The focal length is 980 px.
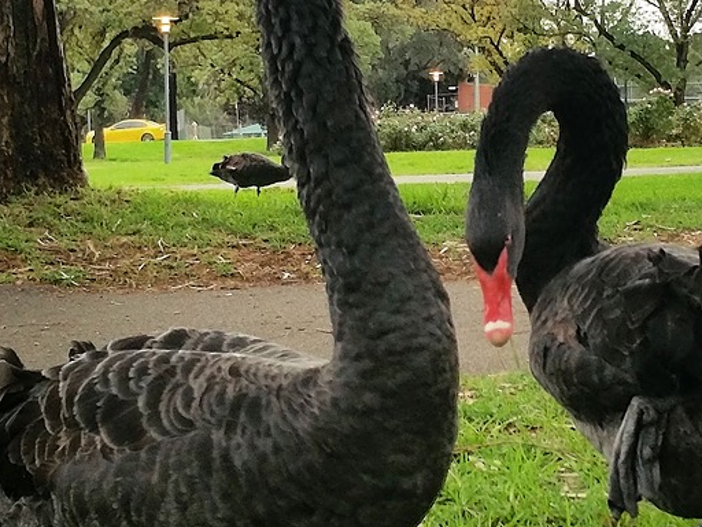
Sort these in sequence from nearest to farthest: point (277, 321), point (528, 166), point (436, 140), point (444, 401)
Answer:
point (444, 401) → point (277, 321) → point (528, 166) → point (436, 140)

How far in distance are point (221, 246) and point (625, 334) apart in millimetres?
4467

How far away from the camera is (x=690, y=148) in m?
17.2

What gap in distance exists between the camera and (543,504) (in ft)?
8.88

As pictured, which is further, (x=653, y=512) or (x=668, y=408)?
(x=653, y=512)

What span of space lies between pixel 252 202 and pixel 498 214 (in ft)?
18.0

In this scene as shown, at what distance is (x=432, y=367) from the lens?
1.48 metres

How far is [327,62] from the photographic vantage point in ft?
5.22

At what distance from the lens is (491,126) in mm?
2631

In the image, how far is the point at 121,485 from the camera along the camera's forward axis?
5.27 ft

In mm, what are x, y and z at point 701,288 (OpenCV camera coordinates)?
(673, 49, 1852)

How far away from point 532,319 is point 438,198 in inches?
204

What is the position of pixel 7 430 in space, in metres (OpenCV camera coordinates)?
(-0.63, 0.31, 1.88)

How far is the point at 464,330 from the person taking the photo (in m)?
4.63

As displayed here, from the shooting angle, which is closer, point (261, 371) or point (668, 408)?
point (261, 371)

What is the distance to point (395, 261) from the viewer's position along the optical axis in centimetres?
150

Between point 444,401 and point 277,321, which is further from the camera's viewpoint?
point 277,321

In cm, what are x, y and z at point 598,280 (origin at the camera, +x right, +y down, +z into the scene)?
(58, 4, 225)

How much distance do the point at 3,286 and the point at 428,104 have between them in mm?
36671

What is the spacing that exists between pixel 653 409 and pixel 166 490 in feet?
3.21

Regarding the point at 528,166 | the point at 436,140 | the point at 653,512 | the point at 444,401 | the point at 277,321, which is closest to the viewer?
the point at 444,401

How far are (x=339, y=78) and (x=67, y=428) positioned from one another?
30.4 inches

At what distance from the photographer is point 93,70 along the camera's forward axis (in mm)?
23882
